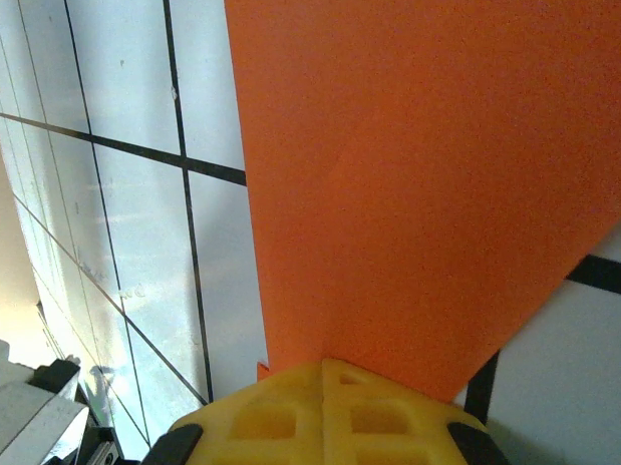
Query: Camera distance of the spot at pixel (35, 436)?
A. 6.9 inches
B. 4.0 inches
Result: B. 4.0 inches
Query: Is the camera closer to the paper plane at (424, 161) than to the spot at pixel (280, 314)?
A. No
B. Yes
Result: B. Yes
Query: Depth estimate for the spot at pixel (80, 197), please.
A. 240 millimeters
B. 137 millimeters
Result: A. 240 millimeters
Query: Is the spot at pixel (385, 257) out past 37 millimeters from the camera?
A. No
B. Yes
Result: B. Yes
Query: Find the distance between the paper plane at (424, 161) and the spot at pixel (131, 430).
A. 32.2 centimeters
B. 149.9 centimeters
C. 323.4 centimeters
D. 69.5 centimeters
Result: A. 32.2 centimeters
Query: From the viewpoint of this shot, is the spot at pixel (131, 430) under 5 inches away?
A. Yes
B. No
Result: B. No
